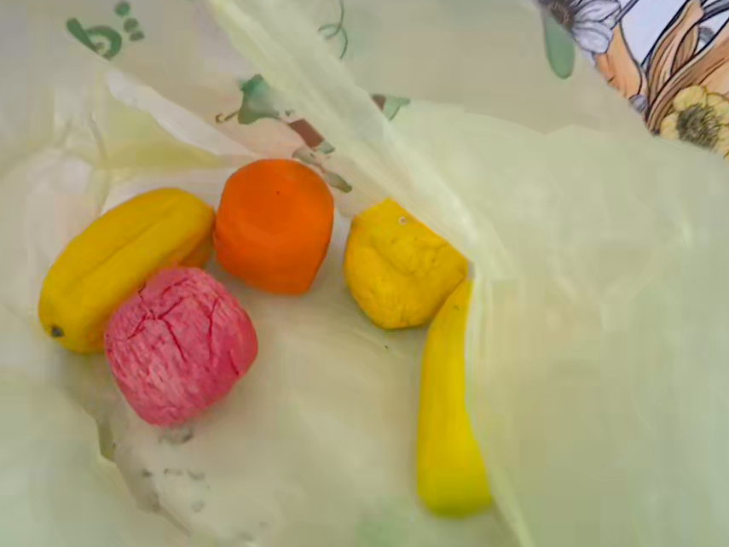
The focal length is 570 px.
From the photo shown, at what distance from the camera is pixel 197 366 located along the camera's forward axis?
24.2cm

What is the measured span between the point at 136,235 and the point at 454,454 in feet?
0.626

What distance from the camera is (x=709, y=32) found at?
1.710 feet

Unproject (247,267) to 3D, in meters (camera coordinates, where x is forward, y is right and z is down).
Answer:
(0.324, -0.070, -0.003)

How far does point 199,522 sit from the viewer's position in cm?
24.9

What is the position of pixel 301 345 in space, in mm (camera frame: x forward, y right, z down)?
(331, -39, 39)

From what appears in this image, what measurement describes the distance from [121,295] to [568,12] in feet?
1.701

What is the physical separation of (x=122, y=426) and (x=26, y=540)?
0.204ft

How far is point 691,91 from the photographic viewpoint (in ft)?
1.776

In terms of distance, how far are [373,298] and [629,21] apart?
15.19 inches

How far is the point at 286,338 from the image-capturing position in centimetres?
33.2

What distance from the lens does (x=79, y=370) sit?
0.925ft

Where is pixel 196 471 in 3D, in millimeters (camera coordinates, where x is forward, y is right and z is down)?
(263, -81, 89)

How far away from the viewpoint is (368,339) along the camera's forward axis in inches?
13.67

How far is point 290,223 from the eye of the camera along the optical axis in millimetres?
321

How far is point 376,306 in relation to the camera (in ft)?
1.124
